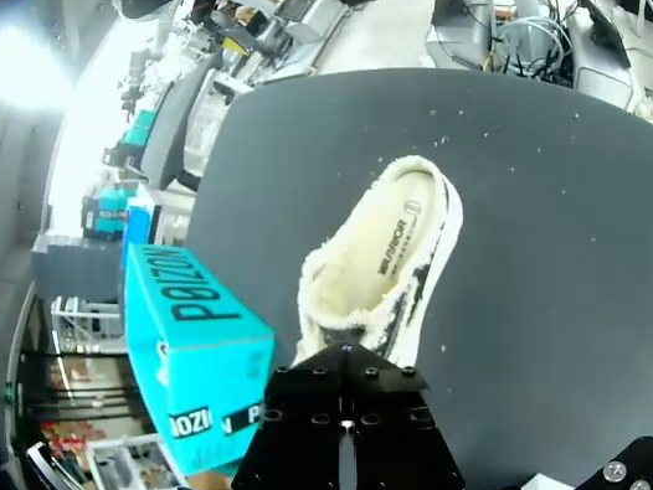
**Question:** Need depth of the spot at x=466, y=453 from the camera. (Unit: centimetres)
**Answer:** 17 cm

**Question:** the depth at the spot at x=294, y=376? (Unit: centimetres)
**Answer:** 8 cm

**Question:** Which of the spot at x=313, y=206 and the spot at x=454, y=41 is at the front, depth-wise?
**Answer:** The spot at x=313, y=206

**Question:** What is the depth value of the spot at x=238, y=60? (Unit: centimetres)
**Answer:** 237 cm

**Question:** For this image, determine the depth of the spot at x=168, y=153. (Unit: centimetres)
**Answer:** 97 cm

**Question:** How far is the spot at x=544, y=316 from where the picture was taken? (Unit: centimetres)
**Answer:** 15 cm

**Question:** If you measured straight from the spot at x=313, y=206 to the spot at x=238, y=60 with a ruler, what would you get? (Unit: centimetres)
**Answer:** 311 cm

